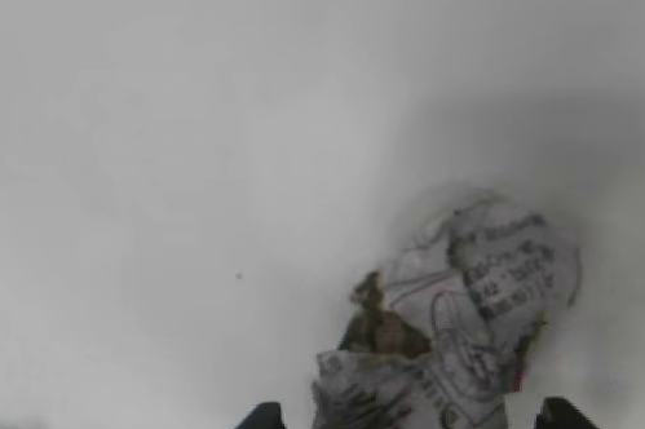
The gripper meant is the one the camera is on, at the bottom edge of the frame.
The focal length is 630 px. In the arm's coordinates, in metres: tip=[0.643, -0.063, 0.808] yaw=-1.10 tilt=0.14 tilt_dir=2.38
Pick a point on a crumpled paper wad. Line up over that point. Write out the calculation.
Crumpled paper wad: pixel (437, 368)
Where the gripper would land: (407, 418)
Offset right in the picture: about 0.005 m
Offset up in the picture: about 0.015 m
Picture right, in the arm's axes = (cos(yaw), sin(yaw)) = (cos(-1.10), sin(-1.10)) = (0.454, -0.891)
Picture up, in the arm's axes = (-sin(yaw), cos(yaw)) = (0.891, 0.454)
Move = offset right * picture right + offset up * picture up = 0.005 * (0.454, -0.891) + 0.015 * (0.891, 0.454) = (0.016, 0.002) m
Target = tip + move = (0.643, -0.063) + (0.016, 0.002) = (0.659, -0.061) m
Distance to move = sqrt(0.016^2 + 0.002^2) = 0.016 m
Lined up before the move (within 0.02 m)? 0.016 < 0.02, so yes
